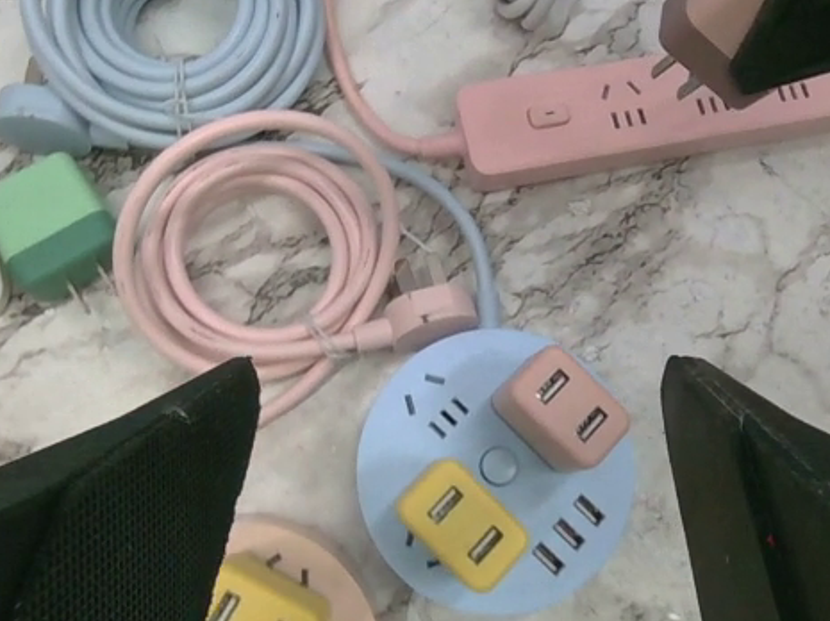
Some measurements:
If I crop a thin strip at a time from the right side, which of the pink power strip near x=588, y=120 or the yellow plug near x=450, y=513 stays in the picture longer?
The yellow plug.

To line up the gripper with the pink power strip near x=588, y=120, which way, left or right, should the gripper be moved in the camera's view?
Right.

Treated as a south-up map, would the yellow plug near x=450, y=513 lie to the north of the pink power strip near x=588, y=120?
Yes.

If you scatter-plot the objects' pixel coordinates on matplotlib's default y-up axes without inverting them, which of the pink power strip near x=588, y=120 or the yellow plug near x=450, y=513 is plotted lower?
The pink power strip.

